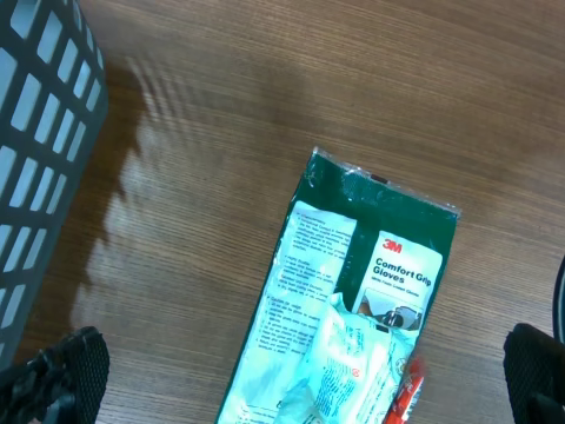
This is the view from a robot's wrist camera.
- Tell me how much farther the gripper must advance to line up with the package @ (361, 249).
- 186 mm
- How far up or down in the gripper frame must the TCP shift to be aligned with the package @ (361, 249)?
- down 85 mm
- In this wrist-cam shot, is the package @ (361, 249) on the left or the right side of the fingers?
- right
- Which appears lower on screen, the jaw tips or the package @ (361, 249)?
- the jaw tips
